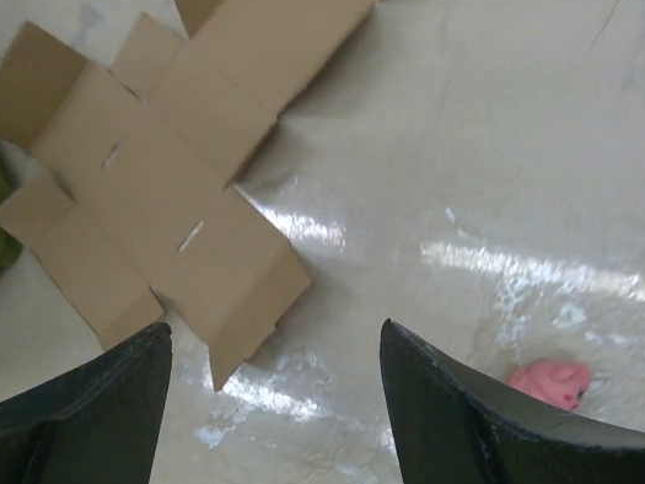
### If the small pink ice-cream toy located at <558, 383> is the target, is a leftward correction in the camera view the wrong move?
Yes

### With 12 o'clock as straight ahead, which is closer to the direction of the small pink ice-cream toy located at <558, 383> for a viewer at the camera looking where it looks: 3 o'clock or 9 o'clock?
3 o'clock

